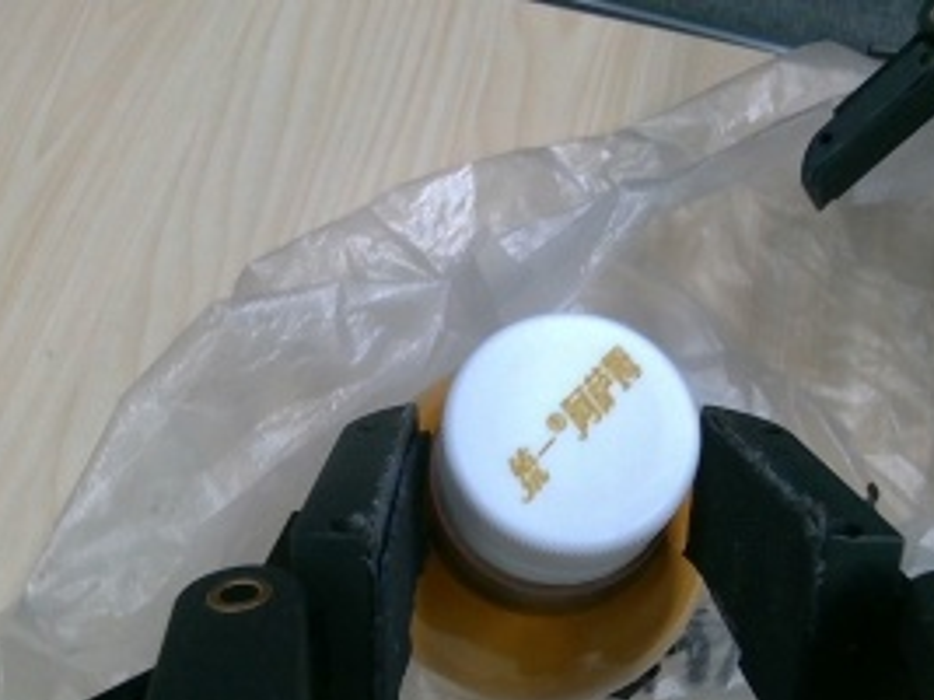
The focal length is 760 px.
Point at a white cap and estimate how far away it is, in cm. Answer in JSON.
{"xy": [564, 449], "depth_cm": 7.8}
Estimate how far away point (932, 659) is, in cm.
6.1
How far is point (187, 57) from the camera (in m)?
0.316
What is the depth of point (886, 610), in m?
0.071
